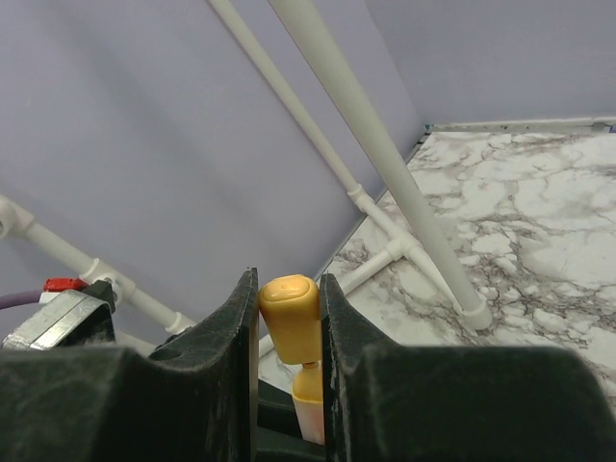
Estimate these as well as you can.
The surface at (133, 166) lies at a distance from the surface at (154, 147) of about 41 mm.
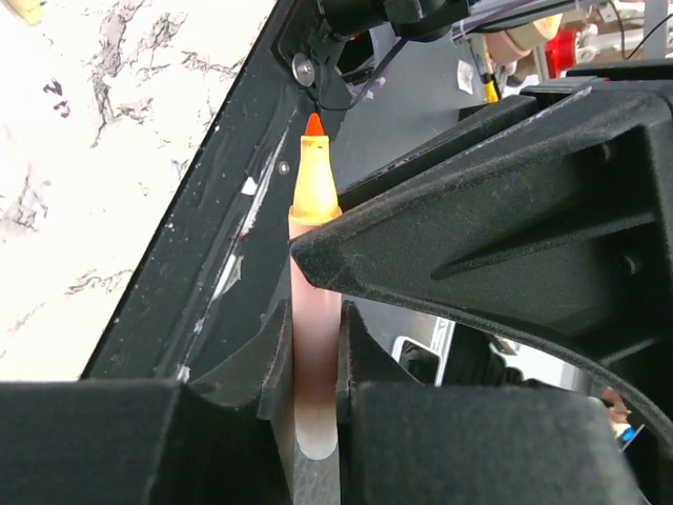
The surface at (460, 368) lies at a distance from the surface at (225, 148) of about 714 mm.
